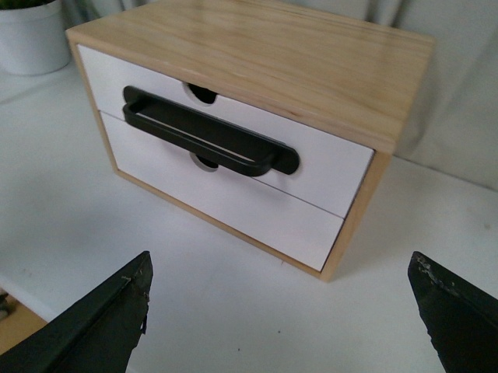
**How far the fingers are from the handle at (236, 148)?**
Around 17.7 centimeters to the handle at (236, 148).

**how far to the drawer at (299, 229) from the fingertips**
Approximately 23.0 centimeters.

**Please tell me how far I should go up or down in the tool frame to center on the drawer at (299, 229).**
The gripper should go 12.9 centimeters down.

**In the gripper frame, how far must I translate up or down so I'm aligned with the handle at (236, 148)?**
You'd move 3.2 centimeters down.

